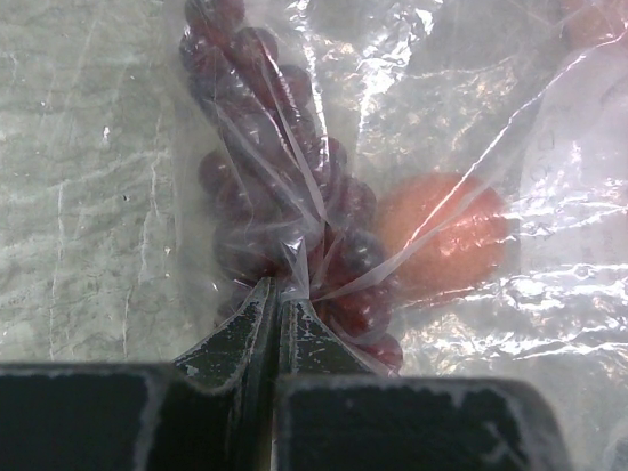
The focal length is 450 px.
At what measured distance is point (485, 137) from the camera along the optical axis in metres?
0.25

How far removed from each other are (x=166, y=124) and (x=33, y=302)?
83mm

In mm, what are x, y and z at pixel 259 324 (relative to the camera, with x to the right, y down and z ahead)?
(-13, 21, 105)

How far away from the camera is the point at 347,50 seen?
0.770 feet

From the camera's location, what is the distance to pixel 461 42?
0.25 meters

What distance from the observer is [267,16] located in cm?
21.9

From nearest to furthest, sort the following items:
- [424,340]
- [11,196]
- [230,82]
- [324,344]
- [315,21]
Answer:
[324,344], [11,196], [230,82], [424,340], [315,21]

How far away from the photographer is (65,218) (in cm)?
15.4

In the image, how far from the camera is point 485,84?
0.816 feet

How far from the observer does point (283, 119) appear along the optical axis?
0.17 m

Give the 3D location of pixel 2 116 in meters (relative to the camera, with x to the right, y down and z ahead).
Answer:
(-0.108, -0.041, 0.151)

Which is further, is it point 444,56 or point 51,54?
point 444,56

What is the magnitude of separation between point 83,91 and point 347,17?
0.468 ft

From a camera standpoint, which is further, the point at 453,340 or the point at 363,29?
the point at 363,29

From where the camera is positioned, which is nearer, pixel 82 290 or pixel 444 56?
pixel 82 290

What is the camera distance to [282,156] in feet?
0.55

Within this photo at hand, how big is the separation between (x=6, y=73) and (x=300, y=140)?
0.354 ft

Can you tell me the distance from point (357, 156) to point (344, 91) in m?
0.04

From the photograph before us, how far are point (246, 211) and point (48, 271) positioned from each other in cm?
7.0

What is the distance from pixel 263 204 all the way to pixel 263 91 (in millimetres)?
48

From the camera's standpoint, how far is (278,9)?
0.731 feet

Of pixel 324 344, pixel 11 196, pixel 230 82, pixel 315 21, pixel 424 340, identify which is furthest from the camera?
pixel 315 21

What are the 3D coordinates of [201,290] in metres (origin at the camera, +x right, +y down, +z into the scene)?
(-0.044, 0.021, 0.174)
